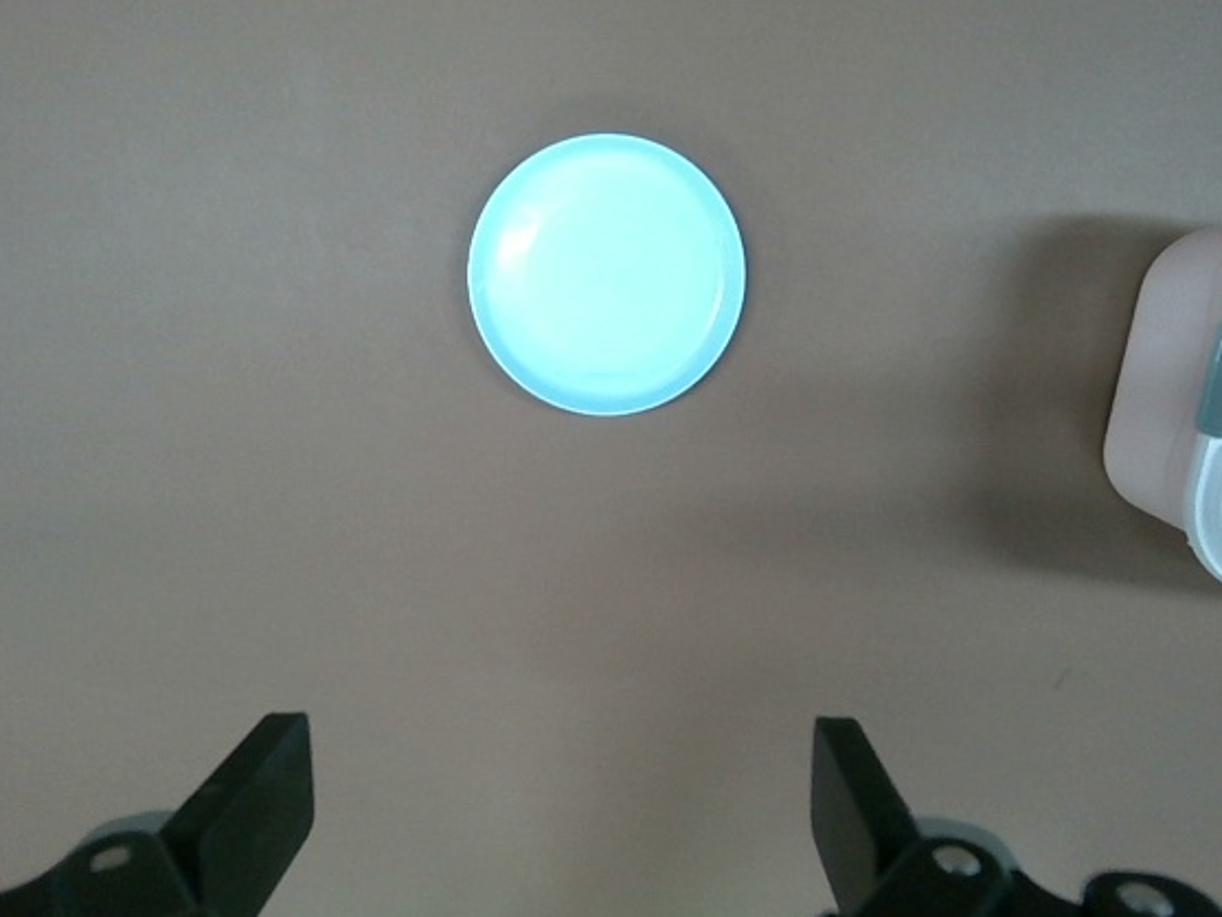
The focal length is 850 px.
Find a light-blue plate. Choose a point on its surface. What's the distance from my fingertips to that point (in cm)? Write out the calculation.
Where the fingertips would meet: pixel (561, 765), depth ~ 16.4 cm
Light-blue plate: pixel (604, 270), depth ~ 58.3 cm
Forward = object depth - fingertip depth = 58.3 - 16.4 = 41.9 cm
Right of the fingertips ~ 0.3 cm
Down from the fingertips ~ -18.1 cm
Total distance = sqrt(forward**2 + right**2 + down**2) = sqrt(41.9**2 + 0.3**2 + (-18.1)**2) = 45.6 cm
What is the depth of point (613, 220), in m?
0.58
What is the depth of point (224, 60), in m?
0.56
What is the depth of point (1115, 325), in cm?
59.3
